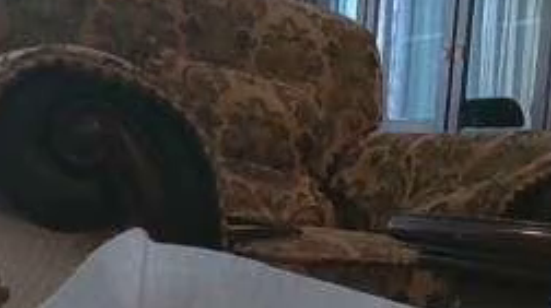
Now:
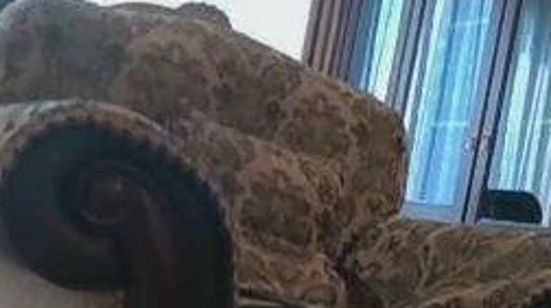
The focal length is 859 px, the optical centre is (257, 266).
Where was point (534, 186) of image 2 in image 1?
[514, 91]
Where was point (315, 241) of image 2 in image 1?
[299, 165]
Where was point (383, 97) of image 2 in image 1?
[354, 15]
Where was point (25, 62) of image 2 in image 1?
out of view
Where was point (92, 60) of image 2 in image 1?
[56, 7]
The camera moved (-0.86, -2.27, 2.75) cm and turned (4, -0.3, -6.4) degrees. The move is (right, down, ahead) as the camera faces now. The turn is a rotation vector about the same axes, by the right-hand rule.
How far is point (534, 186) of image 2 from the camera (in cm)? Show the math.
Match in image 1: (514, 91)
Lens distortion: small
Corrected for the turn = (514, 91) rotated by (-4, 0.3, 6.4) degrees = (531, 182)
Shift in y = 182 - 186 = -4 px, too small to triangulate
Depth ≈ 297.3 cm
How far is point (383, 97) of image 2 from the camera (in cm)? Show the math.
Match in image 1: (354, 15)
Lens distortion: small
Corrected for the turn = (354, 15) rotated by (-4, 0.3, 6.4) degrees = (380, 91)
Shift in y = 91 - 97 = -6 px, too small to triangulate
Depth ≈ 360.1 cm
